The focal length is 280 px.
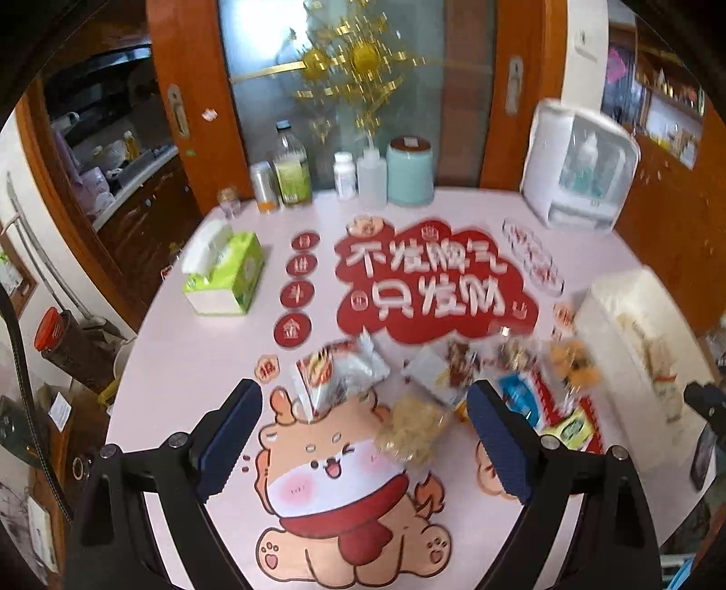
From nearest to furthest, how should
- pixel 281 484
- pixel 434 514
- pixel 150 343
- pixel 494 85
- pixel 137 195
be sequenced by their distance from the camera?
1. pixel 434 514
2. pixel 281 484
3. pixel 150 343
4. pixel 494 85
5. pixel 137 195

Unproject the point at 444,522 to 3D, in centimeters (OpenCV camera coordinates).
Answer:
(8.9, 22.9, 22.2)

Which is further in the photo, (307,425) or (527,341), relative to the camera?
(527,341)

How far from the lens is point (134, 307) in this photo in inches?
42.44

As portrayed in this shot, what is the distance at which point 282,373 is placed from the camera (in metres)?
0.349

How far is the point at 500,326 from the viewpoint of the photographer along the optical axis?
0.378m

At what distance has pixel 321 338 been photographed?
15.02 inches

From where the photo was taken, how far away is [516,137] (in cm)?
53.2

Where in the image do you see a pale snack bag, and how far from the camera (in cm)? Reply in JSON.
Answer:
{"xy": [415, 429], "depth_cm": 27.0}

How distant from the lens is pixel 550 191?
467 millimetres

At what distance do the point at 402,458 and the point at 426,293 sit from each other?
0.831ft

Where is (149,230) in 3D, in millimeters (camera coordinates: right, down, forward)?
(-1167, -426, 1176)

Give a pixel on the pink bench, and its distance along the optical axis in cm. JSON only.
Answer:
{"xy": [191, 363], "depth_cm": 35.9}

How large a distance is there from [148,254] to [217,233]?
124.9 centimetres

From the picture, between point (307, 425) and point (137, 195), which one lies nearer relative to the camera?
point (307, 425)

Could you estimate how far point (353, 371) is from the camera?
0.956 ft

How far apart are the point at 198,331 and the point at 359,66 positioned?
0.615 meters

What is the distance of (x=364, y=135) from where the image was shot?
1.866 feet

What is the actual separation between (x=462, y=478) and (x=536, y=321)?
0.878 ft
